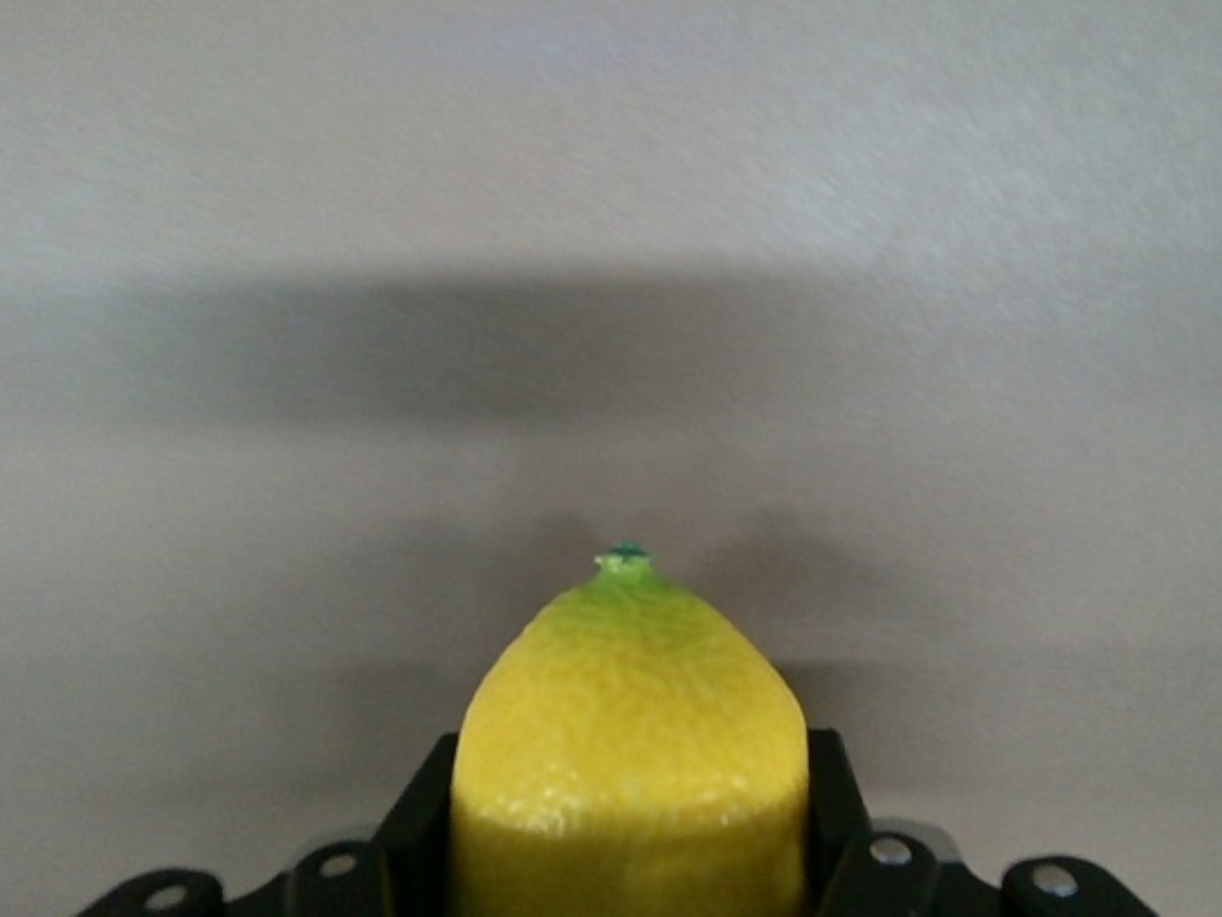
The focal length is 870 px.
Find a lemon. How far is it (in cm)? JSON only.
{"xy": [630, 772], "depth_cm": 11.5}
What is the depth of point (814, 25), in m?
0.152
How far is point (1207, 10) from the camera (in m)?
0.148
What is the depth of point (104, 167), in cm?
16.2
